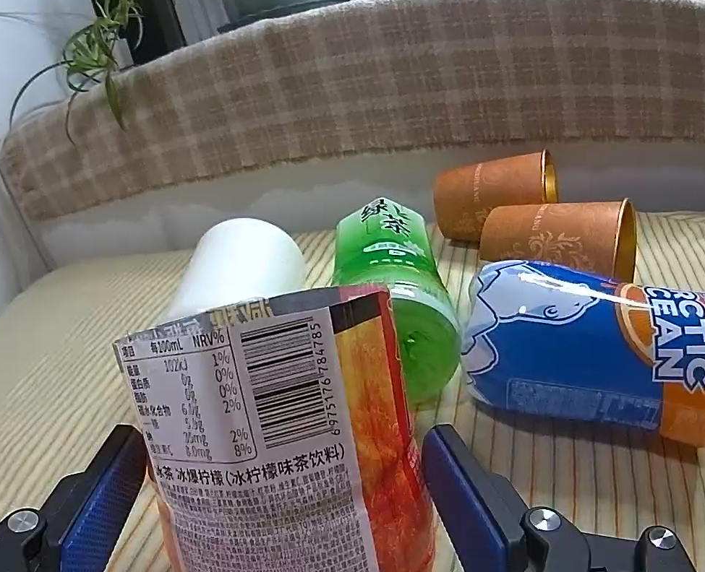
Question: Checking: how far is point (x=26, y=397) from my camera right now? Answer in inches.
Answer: 10.2 inches

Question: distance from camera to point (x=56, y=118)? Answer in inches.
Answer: 15.4 inches

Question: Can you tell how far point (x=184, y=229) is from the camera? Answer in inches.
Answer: 17.7 inches

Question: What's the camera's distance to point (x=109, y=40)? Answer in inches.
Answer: 12.8 inches

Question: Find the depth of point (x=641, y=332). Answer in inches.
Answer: 5.5 inches

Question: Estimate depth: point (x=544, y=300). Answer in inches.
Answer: 6.2 inches

